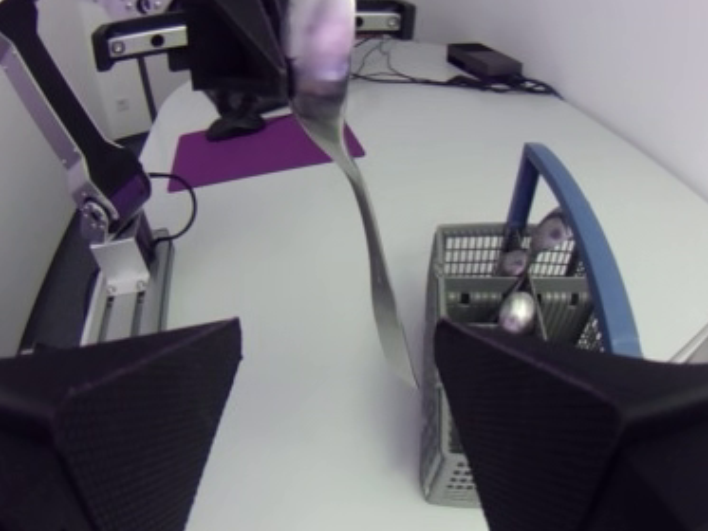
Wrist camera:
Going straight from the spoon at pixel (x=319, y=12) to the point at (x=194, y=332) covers 94 mm.
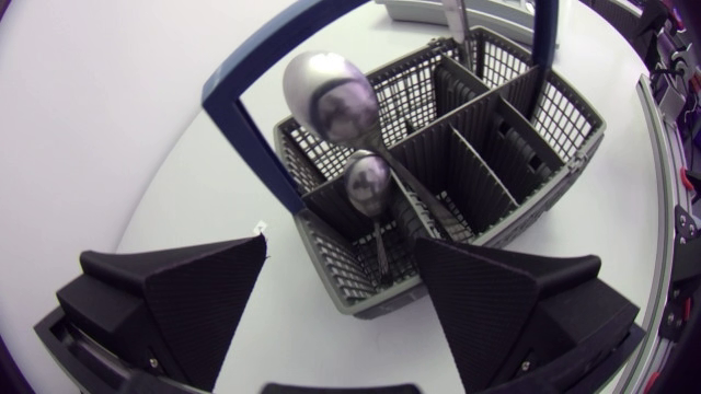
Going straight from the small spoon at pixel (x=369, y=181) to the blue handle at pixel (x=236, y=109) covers 81 mm.
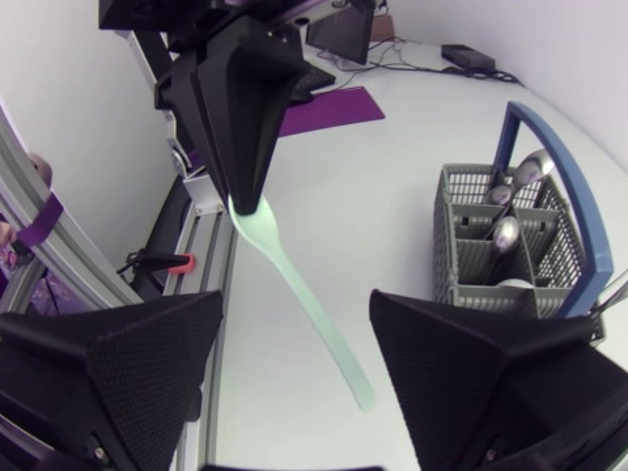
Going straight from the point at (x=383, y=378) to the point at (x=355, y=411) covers 46 mm.
